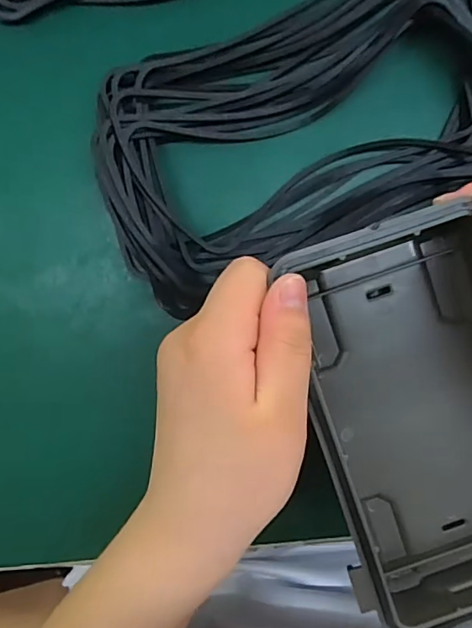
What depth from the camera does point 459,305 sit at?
227 millimetres

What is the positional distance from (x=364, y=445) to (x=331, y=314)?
0.064 metres

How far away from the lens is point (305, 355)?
18.9 centimetres

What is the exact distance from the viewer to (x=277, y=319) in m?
0.185

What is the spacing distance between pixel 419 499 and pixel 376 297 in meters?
0.099

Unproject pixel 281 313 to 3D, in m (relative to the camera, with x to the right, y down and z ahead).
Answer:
(0.017, 0.000, 0.186)

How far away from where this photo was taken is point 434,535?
0.230 m

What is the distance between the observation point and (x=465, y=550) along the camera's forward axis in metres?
0.229

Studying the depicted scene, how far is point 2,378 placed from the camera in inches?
10.57

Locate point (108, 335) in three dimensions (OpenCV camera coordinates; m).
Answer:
(-0.064, 0.012, 0.259)

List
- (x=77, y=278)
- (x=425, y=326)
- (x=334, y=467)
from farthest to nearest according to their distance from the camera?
(x=77, y=278), (x=425, y=326), (x=334, y=467)

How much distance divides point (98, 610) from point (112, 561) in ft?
0.063

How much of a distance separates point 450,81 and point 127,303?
19.1cm

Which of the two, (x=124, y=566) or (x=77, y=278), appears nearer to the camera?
(x=124, y=566)

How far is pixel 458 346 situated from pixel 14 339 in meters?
0.219

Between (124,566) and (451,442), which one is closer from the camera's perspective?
(124,566)

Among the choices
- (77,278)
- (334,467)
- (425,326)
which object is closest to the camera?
(334,467)

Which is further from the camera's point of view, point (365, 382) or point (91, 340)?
point (91, 340)

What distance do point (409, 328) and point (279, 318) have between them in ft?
0.249

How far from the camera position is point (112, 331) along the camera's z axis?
25.8 centimetres

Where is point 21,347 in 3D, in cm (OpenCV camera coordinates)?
(-10.9, 1.8, 26.5)

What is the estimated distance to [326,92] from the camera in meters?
0.251

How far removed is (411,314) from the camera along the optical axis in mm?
226
